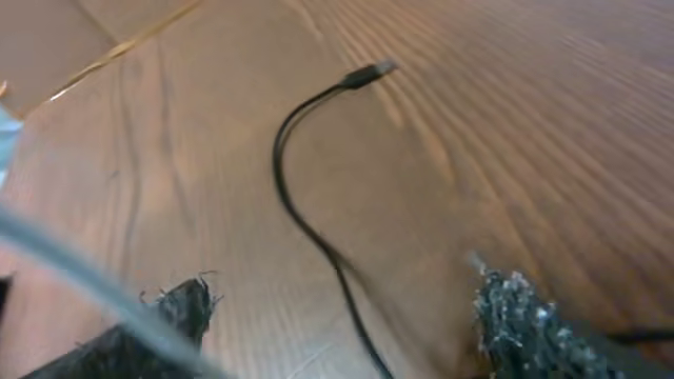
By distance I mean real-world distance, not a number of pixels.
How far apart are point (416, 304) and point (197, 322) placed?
12.5cm

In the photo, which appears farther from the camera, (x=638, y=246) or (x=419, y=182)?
(x=419, y=182)

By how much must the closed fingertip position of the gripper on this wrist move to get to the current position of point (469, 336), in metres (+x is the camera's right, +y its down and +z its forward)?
(0.066, 0.038, 0.072)

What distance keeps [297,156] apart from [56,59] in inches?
20.06

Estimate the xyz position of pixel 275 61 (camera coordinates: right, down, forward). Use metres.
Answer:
(-0.062, -0.135, 0.365)

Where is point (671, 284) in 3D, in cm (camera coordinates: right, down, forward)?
(14.8, 4.3, 14.9)

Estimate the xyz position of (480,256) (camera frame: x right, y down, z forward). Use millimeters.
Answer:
(79, 37, 184)

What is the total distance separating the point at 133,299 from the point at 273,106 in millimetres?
199

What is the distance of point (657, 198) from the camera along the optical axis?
0.552 ft

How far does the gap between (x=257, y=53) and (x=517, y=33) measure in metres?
0.264

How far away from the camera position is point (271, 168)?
0.280m

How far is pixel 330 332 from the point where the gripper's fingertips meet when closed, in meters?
0.108

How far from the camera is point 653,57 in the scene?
0.209 meters

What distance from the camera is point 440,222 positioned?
0.203 metres

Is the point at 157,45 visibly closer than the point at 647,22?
No

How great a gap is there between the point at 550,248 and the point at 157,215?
296 millimetres

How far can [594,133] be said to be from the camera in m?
0.197

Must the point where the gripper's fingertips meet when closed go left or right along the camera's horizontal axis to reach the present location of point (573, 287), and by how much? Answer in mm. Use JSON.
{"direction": "right", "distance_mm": 114}

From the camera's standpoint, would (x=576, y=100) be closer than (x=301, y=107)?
Yes

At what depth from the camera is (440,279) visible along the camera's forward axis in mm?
186

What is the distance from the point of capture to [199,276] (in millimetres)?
248

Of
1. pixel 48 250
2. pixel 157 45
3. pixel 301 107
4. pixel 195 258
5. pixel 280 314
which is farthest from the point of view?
pixel 157 45

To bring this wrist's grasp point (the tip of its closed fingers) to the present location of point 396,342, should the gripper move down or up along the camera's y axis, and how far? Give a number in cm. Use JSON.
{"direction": "down", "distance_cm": 4.6}

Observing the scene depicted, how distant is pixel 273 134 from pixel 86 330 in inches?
8.36

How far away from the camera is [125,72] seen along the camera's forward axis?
0.503 meters

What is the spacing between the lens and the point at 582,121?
204 mm

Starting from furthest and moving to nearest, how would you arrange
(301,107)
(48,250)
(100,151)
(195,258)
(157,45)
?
(157,45) → (100,151) → (48,250) → (301,107) → (195,258)
